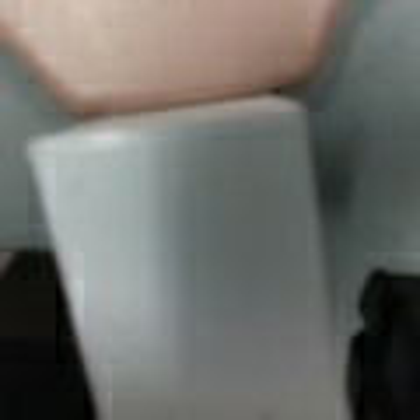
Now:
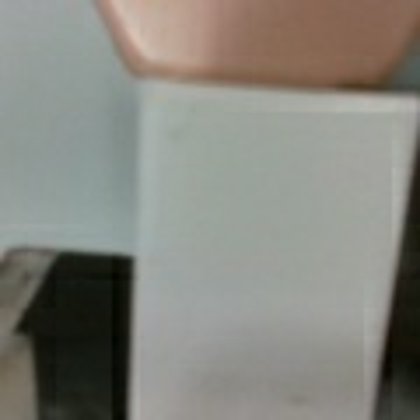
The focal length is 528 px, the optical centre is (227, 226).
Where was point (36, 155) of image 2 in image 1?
out of view
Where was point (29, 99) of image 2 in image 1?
out of view
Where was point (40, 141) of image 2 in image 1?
out of view
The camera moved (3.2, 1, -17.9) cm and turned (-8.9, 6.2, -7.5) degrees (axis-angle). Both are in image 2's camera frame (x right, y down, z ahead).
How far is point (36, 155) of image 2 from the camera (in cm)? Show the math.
Match in image 1: out of view, so can't triangulate
Depth ≈ 25.2 cm
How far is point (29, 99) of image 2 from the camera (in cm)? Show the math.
Match in image 1: out of view, so can't triangulate
Depth ≈ 24.2 cm
